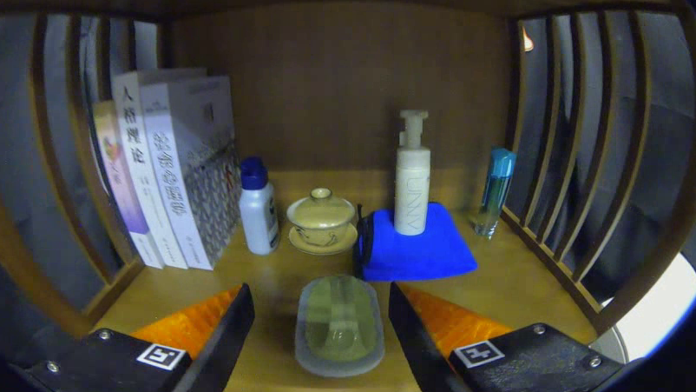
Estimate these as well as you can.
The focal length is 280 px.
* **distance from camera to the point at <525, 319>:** 23.0 cm
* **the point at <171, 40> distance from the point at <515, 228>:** 61.7 cm
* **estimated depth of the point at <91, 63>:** 16.5 cm
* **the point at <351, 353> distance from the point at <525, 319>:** 19.2 cm
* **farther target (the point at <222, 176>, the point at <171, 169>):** the point at <222, 176>
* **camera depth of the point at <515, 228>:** 38.1 cm
